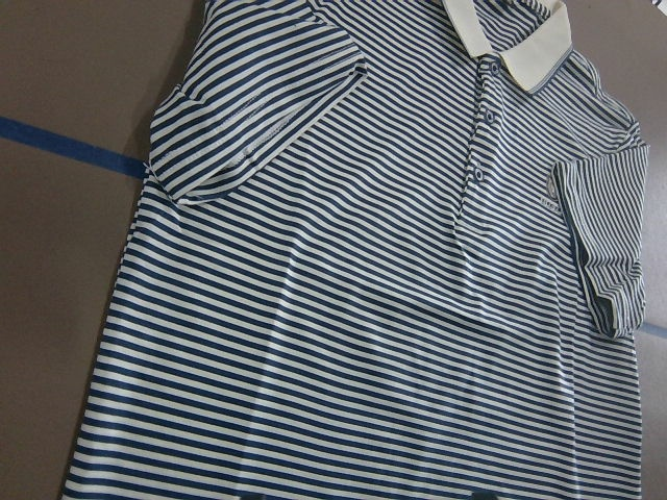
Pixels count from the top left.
Length of the straight line joining the surface at (402, 30) and the surface at (87, 70), in metres? Reply in plain English.
=> Just about 0.226 m.
Length of the straight line joining the surface at (121, 433) and the surface at (211, 278), in metres? Reply in plain English.
=> Just about 0.086 m.
Length of the straight line joining the surface at (395, 230) and the surface at (425, 80), in metres? Reply in plain English.
=> Just about 0.124 m.
So how far away from us is the surface at (87, 70) in this picture, in metres? Reply in plain English.
=> Roughly 0.247 m from the viewpoint.
From the camera's point of view, is the surface at (402, 30) or the surface at (647, 300) farther away? Reply in plain English.
=> The surface at (647, 300) is further away.
